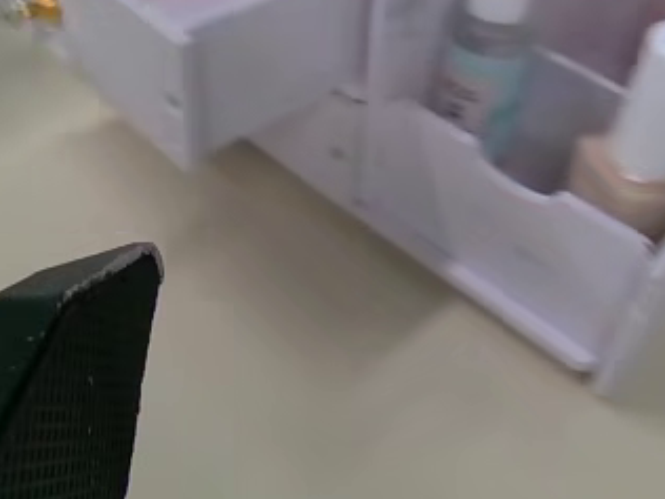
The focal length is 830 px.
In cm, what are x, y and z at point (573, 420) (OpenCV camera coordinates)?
(8.1, 5.6, 27.9)

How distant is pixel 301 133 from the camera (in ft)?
1.053

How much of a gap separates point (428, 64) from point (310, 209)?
80mm

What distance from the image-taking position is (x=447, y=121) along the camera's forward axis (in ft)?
0.976

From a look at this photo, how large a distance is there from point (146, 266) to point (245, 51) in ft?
0.497

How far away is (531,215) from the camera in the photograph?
26.4 centimetres

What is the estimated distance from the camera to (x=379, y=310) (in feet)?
1.003

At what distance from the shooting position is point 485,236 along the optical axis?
28.5 cm

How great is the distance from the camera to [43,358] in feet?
0.229

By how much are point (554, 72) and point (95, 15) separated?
6.19 inches

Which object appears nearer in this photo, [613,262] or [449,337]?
[613,262]

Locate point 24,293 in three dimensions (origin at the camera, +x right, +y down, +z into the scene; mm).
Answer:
(-28, 4, 77)

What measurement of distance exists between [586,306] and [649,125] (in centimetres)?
6.3

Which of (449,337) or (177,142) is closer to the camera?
(177,142)

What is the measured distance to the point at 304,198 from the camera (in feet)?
1.115

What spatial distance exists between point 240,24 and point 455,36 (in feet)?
0.271

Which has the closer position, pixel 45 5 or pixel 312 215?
pixel 45 5

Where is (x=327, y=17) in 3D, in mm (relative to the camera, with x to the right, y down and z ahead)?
(-1, -72, 256)

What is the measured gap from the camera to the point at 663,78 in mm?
226

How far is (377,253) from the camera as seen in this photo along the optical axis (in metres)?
0.324

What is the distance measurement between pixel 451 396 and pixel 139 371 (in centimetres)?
20.1
